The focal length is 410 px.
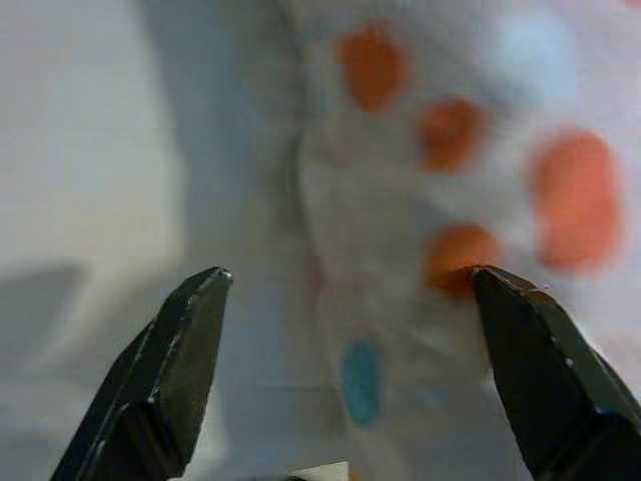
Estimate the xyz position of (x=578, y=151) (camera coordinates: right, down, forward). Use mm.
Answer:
(61, -21, 96)

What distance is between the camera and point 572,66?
9.7 cm

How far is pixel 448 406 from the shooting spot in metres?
0.106

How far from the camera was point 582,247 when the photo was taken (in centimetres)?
10.0

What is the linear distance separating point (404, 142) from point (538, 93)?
34 mm

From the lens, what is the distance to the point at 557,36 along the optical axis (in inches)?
3.81

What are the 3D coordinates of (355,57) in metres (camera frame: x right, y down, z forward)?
(0.009, -0.054, 0.121)

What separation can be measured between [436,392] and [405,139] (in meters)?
0.069

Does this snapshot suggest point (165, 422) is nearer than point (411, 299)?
Yes

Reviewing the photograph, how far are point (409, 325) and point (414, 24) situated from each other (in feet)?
0.260

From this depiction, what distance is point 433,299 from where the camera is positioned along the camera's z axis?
0.360 feet

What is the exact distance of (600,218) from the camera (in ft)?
0.322

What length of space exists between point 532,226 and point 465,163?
0.075 feet

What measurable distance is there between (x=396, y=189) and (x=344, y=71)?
0.042 meters

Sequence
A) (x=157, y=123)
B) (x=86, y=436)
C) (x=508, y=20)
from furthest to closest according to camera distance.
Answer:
1. (x=157, y=123)
2. (x=508, y=20)
3. (x=86, y=436)

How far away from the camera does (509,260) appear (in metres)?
0.104

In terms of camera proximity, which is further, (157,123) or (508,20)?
(157,123)

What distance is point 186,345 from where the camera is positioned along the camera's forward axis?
8.1 centimetres

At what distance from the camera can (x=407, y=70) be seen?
0.107 metres

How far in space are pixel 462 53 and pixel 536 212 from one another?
43 mm

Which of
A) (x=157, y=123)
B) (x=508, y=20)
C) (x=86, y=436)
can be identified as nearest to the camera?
(x=86, y=436)

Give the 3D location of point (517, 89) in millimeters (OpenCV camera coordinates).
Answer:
(46, -36, 96)

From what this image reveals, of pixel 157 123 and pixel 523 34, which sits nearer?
pixel 523 34
